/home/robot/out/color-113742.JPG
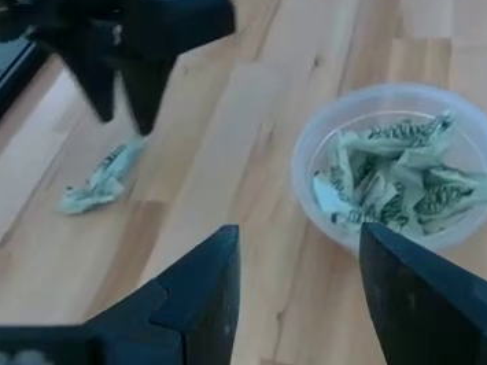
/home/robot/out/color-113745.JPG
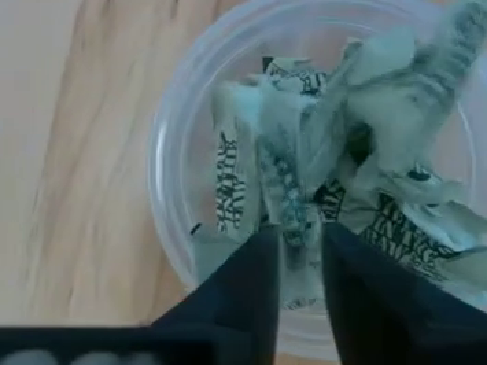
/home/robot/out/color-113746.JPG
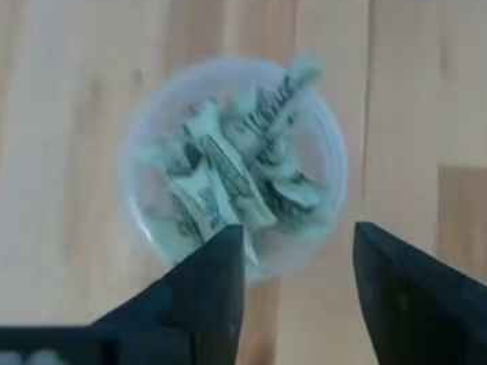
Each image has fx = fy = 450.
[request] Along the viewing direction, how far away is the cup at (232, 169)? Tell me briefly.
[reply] Roughly 191 mm from the viewpoint.
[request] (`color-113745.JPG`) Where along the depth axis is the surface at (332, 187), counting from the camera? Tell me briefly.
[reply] Approximately 124 mm.
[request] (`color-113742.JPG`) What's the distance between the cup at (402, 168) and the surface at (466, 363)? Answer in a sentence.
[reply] It's about 172 mm.
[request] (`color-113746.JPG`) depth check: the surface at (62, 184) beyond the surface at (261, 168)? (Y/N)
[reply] Y
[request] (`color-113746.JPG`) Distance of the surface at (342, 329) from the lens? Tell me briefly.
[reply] 248 mm from the camera.
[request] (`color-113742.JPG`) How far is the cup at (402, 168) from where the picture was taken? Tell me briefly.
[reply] Roughly 222 mm from the viewpoint.
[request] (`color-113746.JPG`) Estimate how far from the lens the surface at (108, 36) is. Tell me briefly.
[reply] Depth: 278 mm.
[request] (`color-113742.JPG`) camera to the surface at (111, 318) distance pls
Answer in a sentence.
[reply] The surface at (111, 318) sits about 63 mm away.
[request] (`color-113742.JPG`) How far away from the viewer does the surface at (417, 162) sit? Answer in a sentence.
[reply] I'd estimate 216 mm.
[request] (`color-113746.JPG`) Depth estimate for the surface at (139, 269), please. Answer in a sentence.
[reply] The surface at (139, 269) sits about 261 mm away.
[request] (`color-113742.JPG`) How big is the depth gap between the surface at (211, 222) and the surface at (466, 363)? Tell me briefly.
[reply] Close to 238 mm.
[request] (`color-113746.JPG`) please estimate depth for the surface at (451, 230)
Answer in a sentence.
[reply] The camera is 248 mm from the surface at (451, 230).
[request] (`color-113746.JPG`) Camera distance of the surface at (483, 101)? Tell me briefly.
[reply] 254 mm, roughly.
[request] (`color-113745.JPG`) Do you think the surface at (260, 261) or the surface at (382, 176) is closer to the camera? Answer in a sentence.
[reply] The closer one is the surface at (260, 261).
